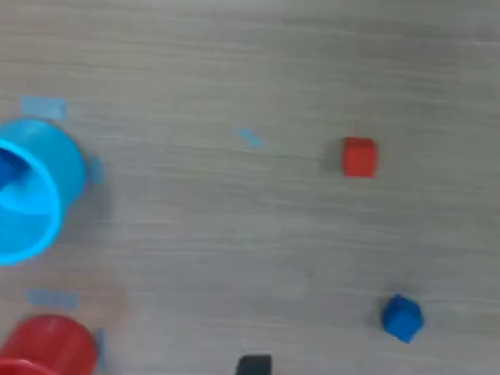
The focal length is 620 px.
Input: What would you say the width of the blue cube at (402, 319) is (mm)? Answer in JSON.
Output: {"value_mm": 38}
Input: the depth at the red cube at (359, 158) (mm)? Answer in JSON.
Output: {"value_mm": 477}
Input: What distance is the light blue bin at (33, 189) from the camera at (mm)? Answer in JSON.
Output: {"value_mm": 504}
